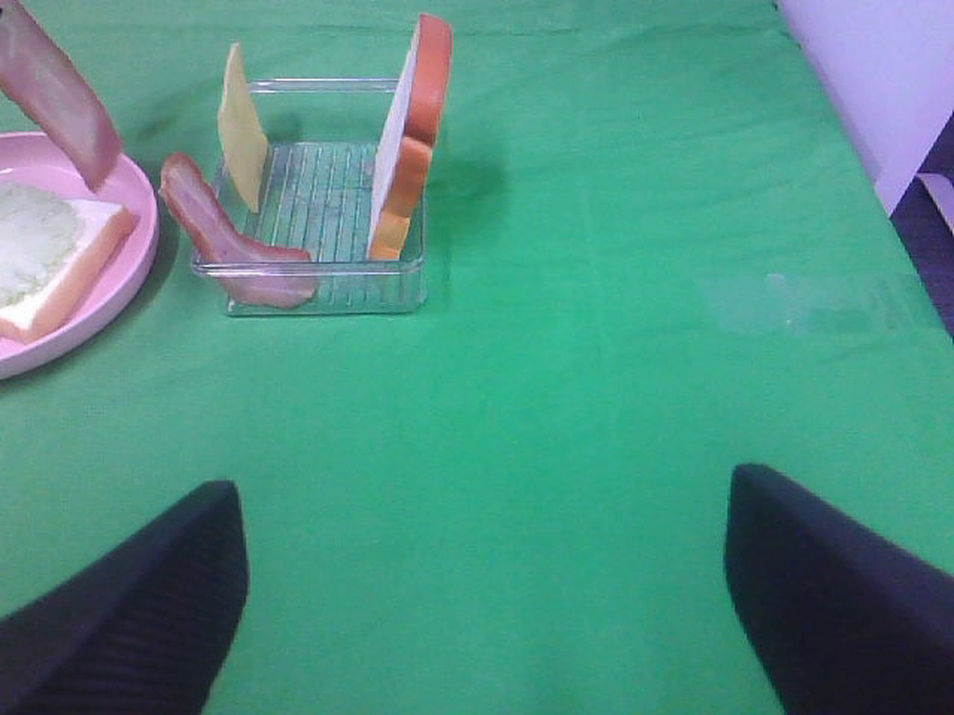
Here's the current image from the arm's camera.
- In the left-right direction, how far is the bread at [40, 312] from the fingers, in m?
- I'd say 0.242m to the left.
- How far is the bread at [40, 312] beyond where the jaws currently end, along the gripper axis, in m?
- 0.309m from the fingertips.
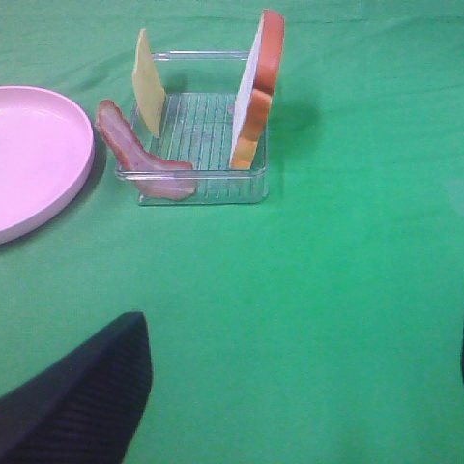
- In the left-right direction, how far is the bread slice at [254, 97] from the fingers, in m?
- I'd say 0.033m to the left.
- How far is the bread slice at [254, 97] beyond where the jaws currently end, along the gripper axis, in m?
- 0.326m from the fingertips.
